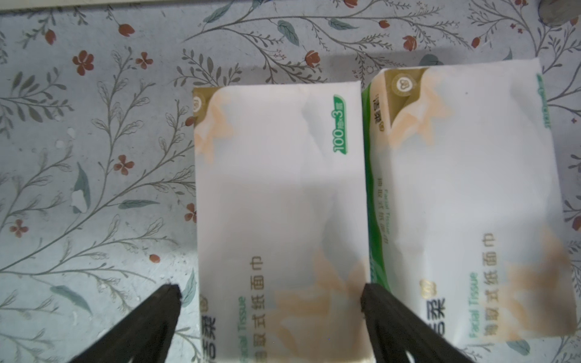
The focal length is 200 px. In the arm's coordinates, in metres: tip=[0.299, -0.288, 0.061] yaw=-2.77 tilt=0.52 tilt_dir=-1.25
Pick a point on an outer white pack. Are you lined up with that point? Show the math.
Outer white pack: pixel (469, 251)
Spot straight below the gripper: (276, 294)
Gap right in the picture ≈ 0.086 m
Gap up in the picture ≈ 0.020 m
Picture right, in the arm's axes = (cos(yaw), sin(yaw)) = (cos(-2.77), sin(-2.77)) = (-0.932, -0.363)
Picture up, in the arm's axes = (-sin(yaw), cos(yaw)) = (0.363, -0.932)
Move = gap right × picture right + gap up × picture up = 0.086 × (-0.932, -0.363) + 0.020 × (0.363, -0.932) = (-0.073, -0.050) m
Goal = tip + move = (0.299, -0.288) + (-0.073, -0.050) = (0.226, -0.338) m
Length of the move = √((-0.073)² + (-0.050)²) = 0.088 m
Lined up (within 0.02 m)? 0.088 ≥ 0.02, so no
